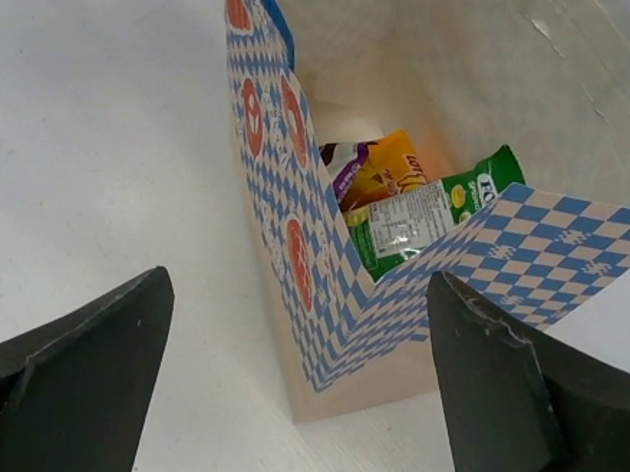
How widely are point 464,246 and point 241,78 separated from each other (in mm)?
207

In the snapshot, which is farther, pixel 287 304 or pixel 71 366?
pixel 287 304

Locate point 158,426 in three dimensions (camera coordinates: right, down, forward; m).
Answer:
(-0.120, 0.147, 0.436)

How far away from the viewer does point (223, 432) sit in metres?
0.437

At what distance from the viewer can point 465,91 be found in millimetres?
415

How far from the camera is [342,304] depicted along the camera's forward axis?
23.5 cm

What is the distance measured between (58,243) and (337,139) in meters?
0.272

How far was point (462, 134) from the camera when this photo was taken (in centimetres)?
43.5

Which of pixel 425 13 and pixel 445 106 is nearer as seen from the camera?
pixel 425 13

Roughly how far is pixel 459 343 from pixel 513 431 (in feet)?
0.106

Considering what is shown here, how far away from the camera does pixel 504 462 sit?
9.0cm

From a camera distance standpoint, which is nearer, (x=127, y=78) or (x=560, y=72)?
(x=560, y=72)

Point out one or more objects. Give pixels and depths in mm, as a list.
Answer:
- orange-yellow pouch (398,167): 470 mm
- green-yellow bag (438,207): 414 mm

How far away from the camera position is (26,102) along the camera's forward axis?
55.6cm

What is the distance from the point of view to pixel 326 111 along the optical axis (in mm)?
523

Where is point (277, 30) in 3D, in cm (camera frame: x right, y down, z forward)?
(-1.6, -8.7, 23.6)

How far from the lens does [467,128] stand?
16.92 inches

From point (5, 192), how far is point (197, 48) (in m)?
0.241
